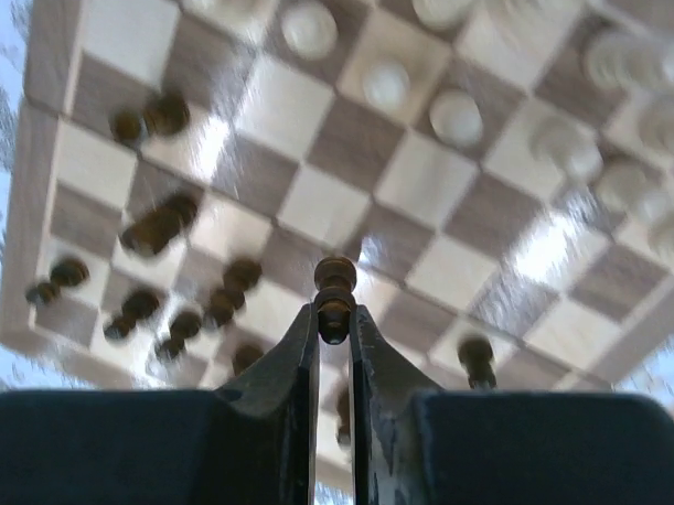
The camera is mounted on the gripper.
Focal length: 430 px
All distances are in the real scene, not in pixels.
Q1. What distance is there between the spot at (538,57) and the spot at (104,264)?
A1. 200 mm

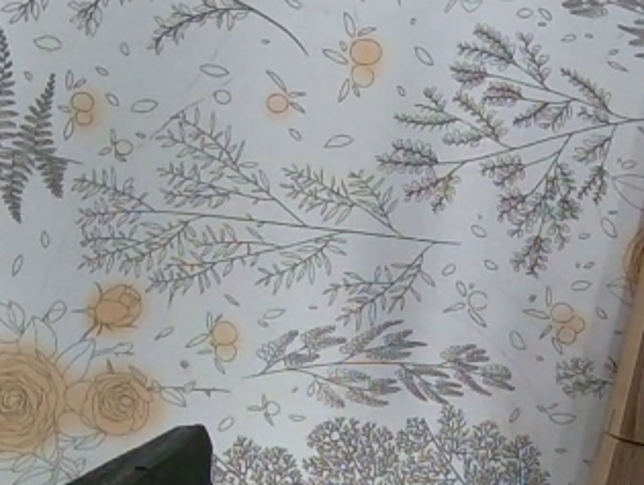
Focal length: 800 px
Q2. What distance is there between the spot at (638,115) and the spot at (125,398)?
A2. 248 mm

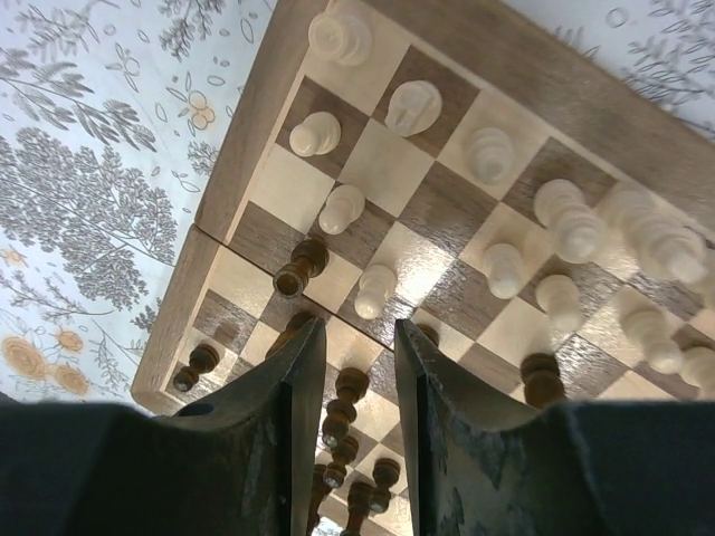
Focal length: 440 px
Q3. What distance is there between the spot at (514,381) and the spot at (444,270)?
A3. 66 mm

